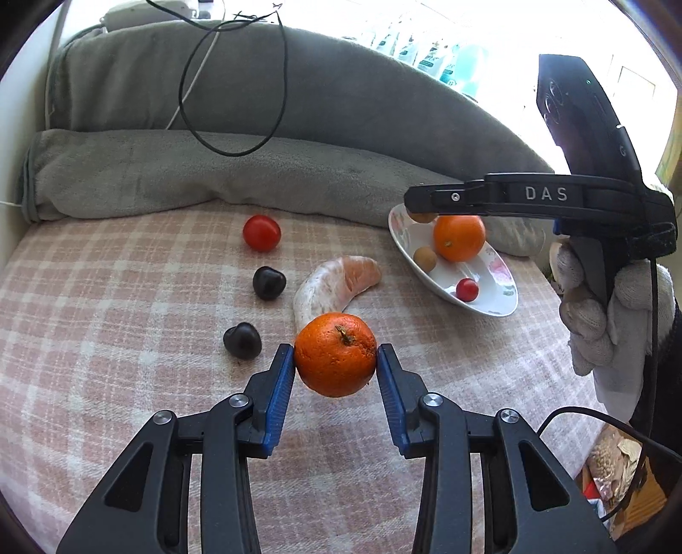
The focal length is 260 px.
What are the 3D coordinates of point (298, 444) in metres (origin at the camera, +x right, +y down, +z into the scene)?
(-0.021, 0.089, 0.125)

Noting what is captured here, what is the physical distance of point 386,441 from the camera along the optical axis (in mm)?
139

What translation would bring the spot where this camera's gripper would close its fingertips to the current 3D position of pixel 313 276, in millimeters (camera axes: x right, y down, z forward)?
(-16, -39, 54)

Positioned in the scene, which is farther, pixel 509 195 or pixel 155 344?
pixel 155 344

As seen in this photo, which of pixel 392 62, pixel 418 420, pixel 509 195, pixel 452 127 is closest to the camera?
pixel 418 420

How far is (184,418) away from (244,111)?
270mm

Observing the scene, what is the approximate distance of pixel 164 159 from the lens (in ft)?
0.63

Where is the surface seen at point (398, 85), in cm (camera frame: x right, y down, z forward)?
(7.0, -22.1, 22.6)

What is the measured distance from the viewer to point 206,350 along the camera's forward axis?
14.6 cm

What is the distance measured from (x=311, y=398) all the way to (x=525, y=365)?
0.24 m

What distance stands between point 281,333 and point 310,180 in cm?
15.5

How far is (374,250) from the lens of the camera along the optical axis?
272 mm

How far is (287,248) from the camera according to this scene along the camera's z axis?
0.23 meters

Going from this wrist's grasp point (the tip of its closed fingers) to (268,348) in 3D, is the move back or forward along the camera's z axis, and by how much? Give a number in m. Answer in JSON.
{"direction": "forward", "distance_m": 0.033}

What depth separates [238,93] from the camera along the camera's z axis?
199 mm

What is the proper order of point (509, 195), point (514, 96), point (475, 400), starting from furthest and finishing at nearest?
point (514, 96), point (475, 400), point (509, 195)

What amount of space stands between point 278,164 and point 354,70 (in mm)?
134

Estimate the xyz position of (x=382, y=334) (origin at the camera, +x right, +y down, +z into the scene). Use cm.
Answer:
(3.6, 4.0, 20.2)

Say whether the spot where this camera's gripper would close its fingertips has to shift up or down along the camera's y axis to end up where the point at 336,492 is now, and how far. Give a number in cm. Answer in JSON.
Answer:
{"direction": "down", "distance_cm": 7.9}

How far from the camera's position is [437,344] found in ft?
0.69

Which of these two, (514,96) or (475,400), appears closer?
(475,400)

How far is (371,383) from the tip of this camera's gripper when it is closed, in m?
0.06

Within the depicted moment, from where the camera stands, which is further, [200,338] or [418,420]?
[200,338]

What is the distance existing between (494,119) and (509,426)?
389 mm

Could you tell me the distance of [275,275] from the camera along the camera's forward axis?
0.604 feet

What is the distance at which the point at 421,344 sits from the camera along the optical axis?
0.20 m

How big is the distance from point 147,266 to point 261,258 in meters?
0.10
